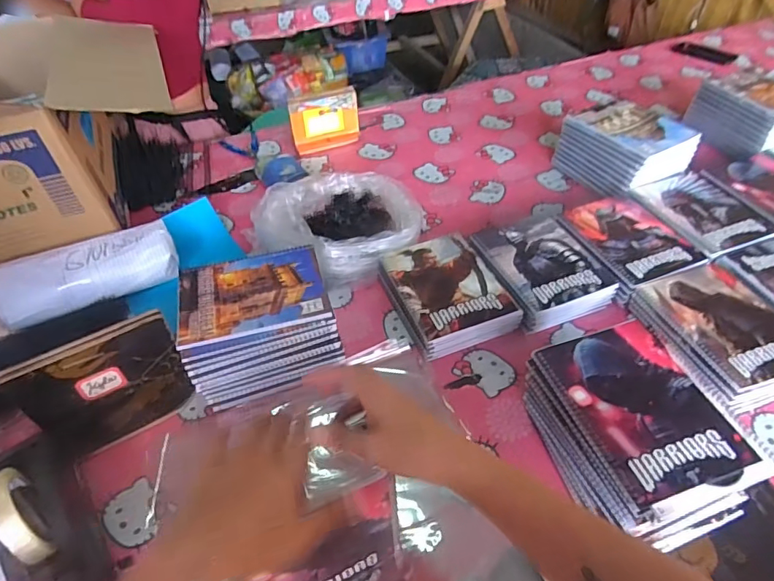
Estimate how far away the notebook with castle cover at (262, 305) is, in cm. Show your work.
Endpoints: (178, 315), (322, 280)
Real size ≈ 20.6 cm
Apparent size = √((322 − 178)² + (315 − 280)²) = 148 px
Focal length ≈ 500 px
Depth = focal length × real size ÷ apparent size = 500 × 20.6 ÷ 148 = 69.6 cm
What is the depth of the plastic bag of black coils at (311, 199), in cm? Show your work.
Endpoints: (253, 248), (424, 211)
Real size ≈ 32.0 cm
Apparent size = √((424 − 253)² + (248 − 211)²) = 175 px
Depth = focal length × real size ÷ apparent size = 500 × 32.0 ÷ 175 = 91.4 cm
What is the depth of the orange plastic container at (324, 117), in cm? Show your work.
Endpoints: (290, 128), (358, 112)
Real size ≈ 16.3 cm
Apparent size = √((358 − 290)² + (128 − 112)²) = 70 px
Depth = focal length × real size ÷ apparent size = 500 × 16.3 ÷ 70 = 116.4 cm
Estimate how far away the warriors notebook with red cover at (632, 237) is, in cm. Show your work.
Endpoints: (560, 219), (705, 260)
Real size ≈ 25.5 cm
Apparent size = √((705 − 560)² + (260 − 219)²) = 151 px
Depth = focal length × real size ÷ apparent size = 500 × 25.5 ÷ 151 = 84.4 cm
